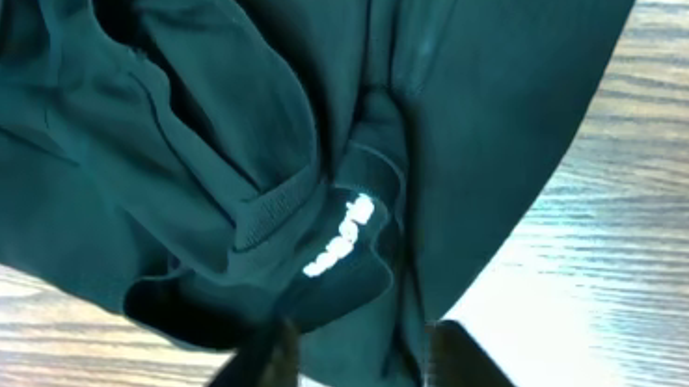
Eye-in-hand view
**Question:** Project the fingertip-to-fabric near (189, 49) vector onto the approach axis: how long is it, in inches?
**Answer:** 5.5 inches

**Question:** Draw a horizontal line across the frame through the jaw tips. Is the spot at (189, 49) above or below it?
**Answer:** Above

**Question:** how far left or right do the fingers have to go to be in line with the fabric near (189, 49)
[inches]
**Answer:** Left by 2.5 inches

